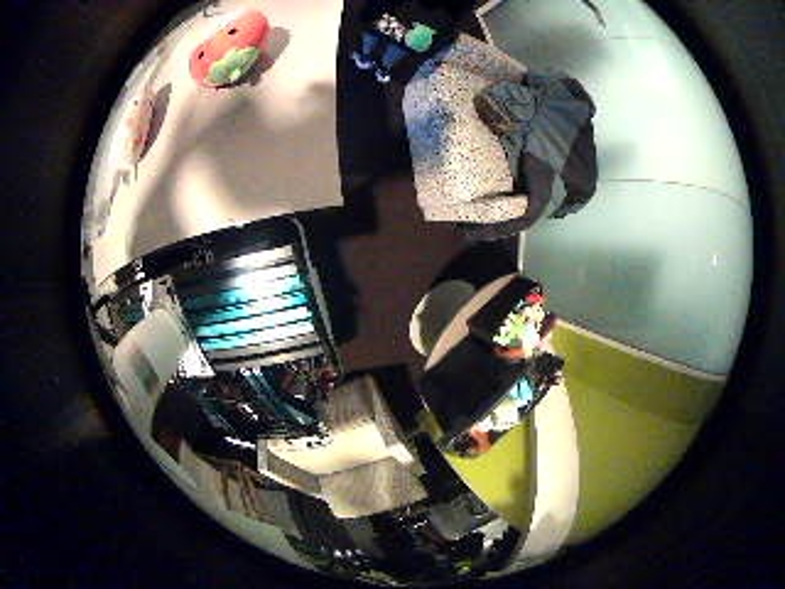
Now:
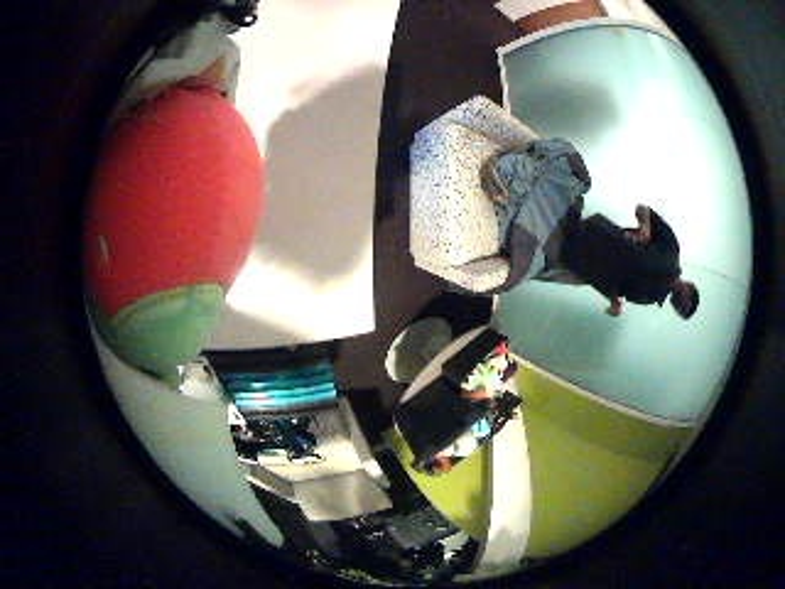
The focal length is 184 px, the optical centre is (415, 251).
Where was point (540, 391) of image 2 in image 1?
[582, 350]
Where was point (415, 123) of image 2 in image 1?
[403, 82]
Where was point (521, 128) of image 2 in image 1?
[509, 61]
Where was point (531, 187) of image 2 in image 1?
[533, 114]
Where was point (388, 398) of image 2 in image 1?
[417, 374]
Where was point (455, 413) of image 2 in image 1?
[488, 375]
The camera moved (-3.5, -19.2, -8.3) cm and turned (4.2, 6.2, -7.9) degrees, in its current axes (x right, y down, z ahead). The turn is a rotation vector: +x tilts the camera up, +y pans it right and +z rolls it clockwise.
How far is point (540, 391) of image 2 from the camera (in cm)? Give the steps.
Same point in image 1: (582, 350)
Lens distortion: too large to triangulate
Depth: about 120.6 cm
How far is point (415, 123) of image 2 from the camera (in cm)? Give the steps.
Same point in image 1: (403, 82)
Lens distortion: too large to triangulate
Depth: about 110.5 cm
